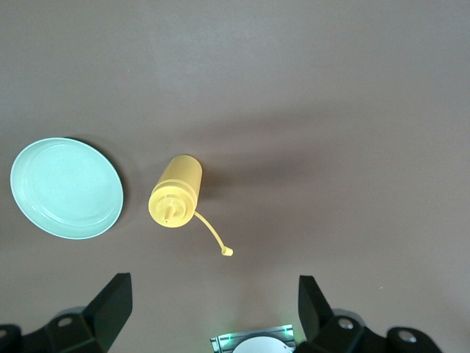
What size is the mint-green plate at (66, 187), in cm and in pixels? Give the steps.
Physical span ≈ 19.9 cm
Edges: (14, 162), (119, 214)
Span in the image = √((119 − 14)² + (214 − 162)²) = 117 px
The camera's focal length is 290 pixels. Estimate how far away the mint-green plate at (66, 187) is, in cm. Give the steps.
Depth = focal length × physical span ÷ span in the image = 290 × 19.9 ÷ 117 = 49.3 cm
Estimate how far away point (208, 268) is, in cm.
60.7
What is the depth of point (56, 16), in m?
0.441
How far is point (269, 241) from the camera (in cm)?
58.8
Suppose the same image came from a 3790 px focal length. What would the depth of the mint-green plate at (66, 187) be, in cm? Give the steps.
Depth = focal length × physical span ÷ span in the image = 3790 × 19.9 ÷ 117 = 644.6 cm
